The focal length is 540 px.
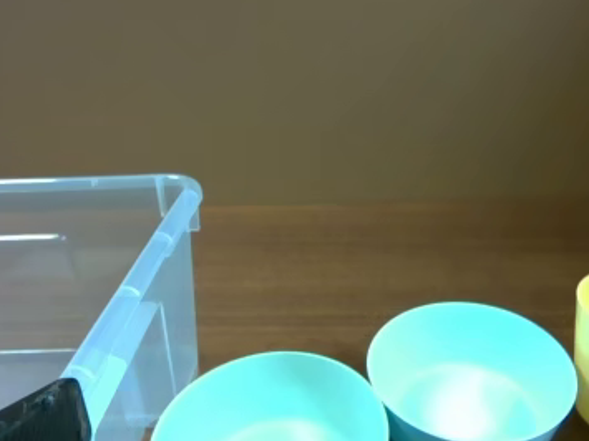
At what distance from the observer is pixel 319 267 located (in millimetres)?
508

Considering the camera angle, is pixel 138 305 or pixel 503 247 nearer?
pixel 138 305

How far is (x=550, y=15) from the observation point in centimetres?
53.1

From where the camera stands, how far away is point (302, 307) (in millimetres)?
451

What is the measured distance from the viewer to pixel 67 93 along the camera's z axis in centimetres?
60.2

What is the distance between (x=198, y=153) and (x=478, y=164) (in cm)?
32.3

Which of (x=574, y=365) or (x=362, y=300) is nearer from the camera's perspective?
(x=574, y=365)

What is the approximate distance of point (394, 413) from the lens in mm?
288

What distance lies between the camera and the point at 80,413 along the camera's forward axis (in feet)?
0.32

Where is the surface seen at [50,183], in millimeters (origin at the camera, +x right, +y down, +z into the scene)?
(-150, -24, 355)

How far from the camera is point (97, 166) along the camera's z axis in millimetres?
639

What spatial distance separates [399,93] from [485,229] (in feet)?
0.57

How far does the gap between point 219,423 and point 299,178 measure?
0.36m

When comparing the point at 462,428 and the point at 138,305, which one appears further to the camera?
the point at 462,428

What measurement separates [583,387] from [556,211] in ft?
1.06

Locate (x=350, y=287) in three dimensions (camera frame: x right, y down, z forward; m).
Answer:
(0.051, 0.059, 0.472)

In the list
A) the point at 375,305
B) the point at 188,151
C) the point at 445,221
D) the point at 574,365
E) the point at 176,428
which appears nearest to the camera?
the point at 176,428

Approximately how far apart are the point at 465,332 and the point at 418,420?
0.07 metres

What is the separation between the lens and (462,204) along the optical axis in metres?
0.61

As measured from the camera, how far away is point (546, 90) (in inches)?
22.28

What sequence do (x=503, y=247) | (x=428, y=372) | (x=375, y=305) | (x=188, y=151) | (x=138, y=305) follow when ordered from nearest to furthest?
(x=138, y=305), (x=428, y=372), (x=375, y=305), (x=503, y=247), (x=188, y=151)

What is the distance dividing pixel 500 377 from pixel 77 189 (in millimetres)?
301

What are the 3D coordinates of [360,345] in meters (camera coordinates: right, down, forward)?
(0.051, 0.093, 0.401)
